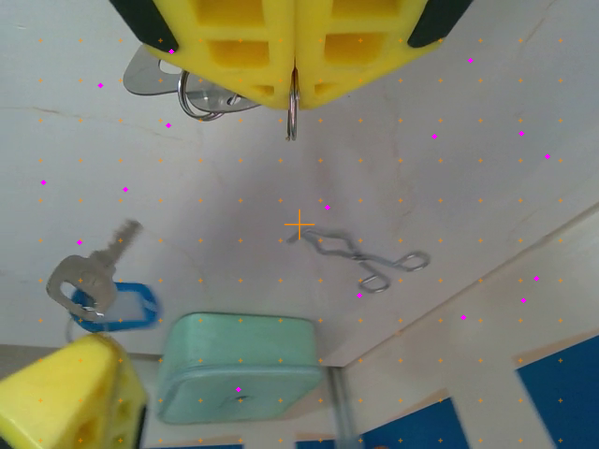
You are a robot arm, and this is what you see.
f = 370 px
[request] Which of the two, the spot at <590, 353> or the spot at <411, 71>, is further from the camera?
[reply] The spot at <590, 353>.
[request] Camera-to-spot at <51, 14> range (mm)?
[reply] 222 millimeters.
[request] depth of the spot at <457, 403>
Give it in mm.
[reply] 604 millimeters.
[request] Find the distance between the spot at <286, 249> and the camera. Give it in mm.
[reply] 443 millimeters.
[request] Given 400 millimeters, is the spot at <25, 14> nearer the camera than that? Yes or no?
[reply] Yes.
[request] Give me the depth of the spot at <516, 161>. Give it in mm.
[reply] 382 millimeters.
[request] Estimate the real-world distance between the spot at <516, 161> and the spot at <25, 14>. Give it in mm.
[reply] 429 millimeters.
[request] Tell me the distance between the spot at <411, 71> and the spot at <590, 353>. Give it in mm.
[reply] 441 millimeters.
